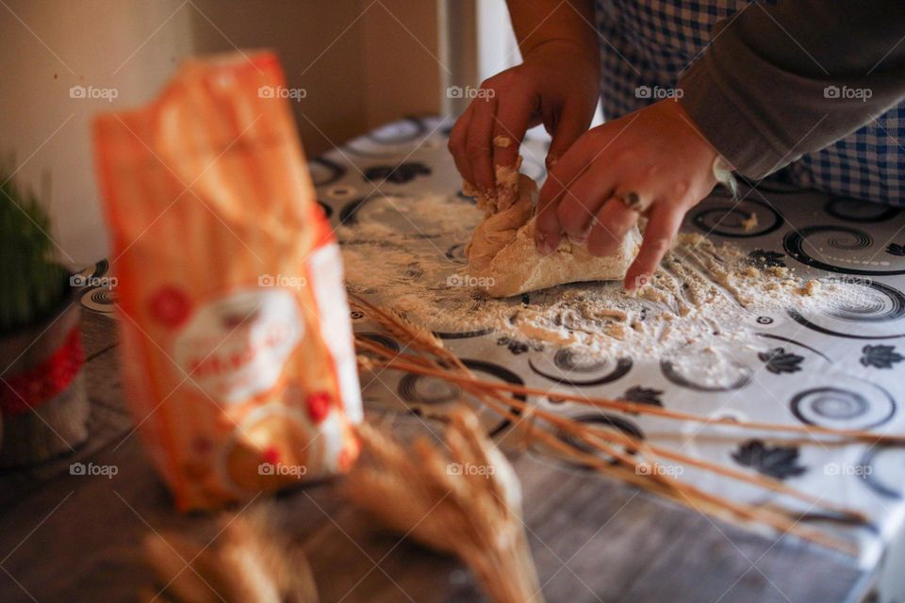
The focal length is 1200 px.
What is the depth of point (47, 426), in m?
0.715
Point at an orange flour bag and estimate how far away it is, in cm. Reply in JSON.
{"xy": [226, 286], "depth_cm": 61.8}
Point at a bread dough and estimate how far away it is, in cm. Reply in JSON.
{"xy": [521, 257], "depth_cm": 86.2}
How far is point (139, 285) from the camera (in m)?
0.607
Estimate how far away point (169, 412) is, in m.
0.630
